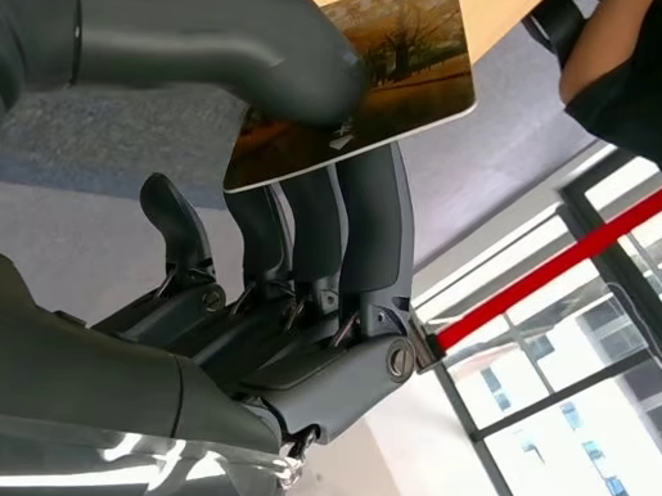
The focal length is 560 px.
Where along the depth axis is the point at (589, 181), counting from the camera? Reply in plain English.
Its depth is about 2.2 metres.
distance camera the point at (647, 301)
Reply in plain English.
That's 2.1 metres.
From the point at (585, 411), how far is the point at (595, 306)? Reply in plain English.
That's roughly 0.5 metres.
